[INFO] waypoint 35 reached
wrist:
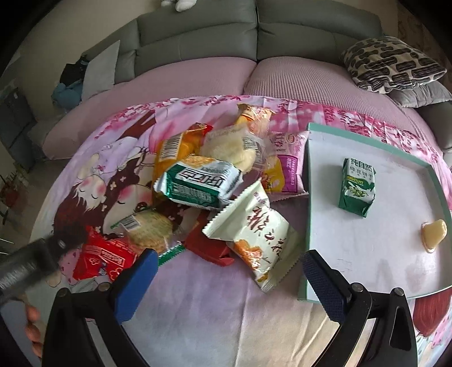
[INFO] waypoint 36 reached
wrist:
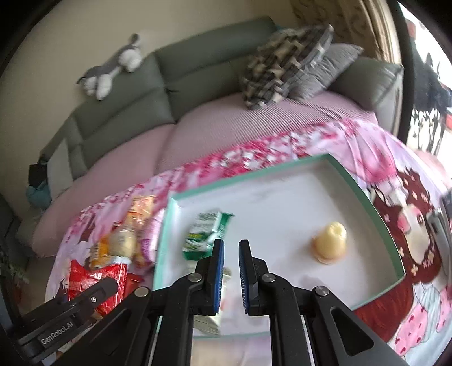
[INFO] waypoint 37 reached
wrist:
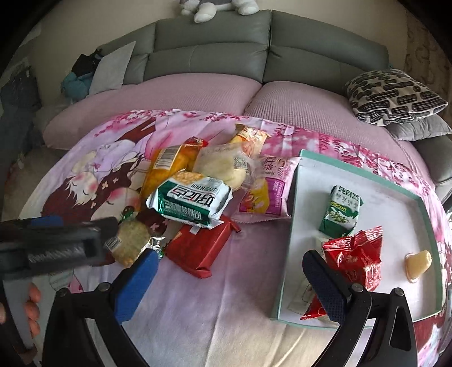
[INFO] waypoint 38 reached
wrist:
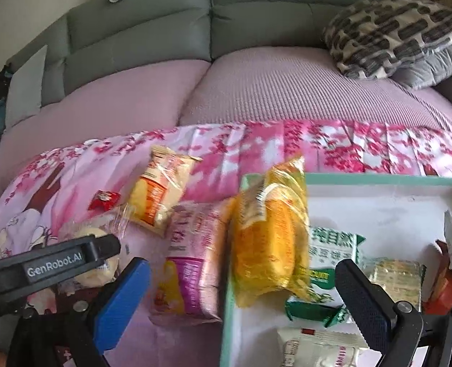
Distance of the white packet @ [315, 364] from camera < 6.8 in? Yes.
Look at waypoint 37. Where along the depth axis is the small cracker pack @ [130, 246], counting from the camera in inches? ~6.0 in.
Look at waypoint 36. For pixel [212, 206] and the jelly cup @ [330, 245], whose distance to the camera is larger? Pixel [212, 206].
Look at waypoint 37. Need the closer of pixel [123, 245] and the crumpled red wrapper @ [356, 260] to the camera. The crumpled red wrapper @ [356, 260].
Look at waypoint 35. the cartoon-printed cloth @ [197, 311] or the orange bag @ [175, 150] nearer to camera The cartoon-printed cloth.
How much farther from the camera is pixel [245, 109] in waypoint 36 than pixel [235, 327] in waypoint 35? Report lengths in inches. 15.8 in.
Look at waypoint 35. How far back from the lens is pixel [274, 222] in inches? ~5.8 in.
